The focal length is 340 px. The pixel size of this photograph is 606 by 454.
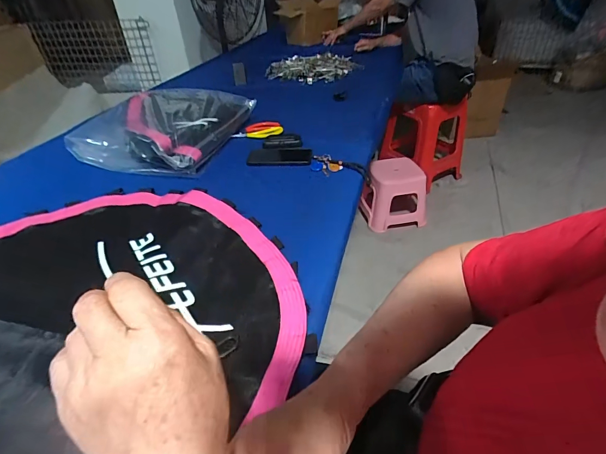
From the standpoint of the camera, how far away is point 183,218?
68.2 centimetres

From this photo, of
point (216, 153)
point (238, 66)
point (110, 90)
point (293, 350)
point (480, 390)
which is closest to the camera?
point (480, 390)

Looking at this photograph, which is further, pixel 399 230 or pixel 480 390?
pixel 399 230

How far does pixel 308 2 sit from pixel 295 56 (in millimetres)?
1006

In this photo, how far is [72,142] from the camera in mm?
902

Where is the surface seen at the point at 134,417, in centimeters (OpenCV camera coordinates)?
(-9.1, 10.3, 18.4)

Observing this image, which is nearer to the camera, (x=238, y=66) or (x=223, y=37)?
(x=238, y=66)

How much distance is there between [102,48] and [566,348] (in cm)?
263.4

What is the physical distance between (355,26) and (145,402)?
2.87 metres

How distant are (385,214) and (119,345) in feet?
5.75

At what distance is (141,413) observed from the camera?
0.607 ft

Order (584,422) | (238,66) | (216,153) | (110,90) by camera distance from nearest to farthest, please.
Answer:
(584,422) < (216,153) < (238,66) < (110,90)

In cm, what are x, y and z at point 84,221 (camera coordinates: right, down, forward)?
(-45.7, -1.2, 70.8)

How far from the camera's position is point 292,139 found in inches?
39.81

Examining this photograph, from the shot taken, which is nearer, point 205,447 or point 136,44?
point 205,447

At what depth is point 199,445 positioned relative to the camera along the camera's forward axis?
7.64 inches

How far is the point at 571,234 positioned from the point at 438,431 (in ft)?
0.64

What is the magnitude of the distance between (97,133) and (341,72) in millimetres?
1180

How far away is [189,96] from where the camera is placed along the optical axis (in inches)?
40.48

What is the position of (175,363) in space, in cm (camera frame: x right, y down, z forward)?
(-7.3, 7.8, 19.5)

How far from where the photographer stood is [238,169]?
2.920 ft

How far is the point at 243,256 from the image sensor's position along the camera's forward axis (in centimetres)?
61.9

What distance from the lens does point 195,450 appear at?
192 mm
